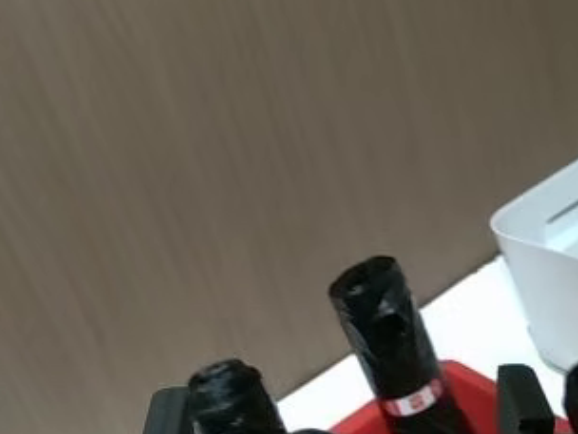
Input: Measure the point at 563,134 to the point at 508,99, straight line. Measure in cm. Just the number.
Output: 8.5
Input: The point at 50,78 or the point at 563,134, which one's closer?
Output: point at 50,78
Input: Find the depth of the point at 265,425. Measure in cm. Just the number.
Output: 38.1
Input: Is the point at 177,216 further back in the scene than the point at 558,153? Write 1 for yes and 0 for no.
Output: 0
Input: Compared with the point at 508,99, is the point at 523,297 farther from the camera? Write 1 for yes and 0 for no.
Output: 0
